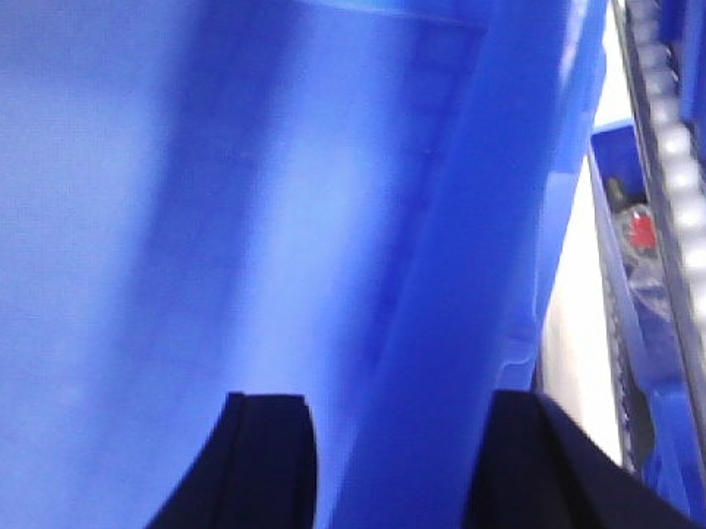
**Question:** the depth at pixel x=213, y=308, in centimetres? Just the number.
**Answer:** 29

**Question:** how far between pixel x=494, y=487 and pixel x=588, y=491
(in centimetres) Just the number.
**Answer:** 1

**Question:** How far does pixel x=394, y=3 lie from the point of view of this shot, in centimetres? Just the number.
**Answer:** 31

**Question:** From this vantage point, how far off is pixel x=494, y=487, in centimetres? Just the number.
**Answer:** 9

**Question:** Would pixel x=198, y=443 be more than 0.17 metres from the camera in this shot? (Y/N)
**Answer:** Y

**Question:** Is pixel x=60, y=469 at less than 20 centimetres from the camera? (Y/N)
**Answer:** N

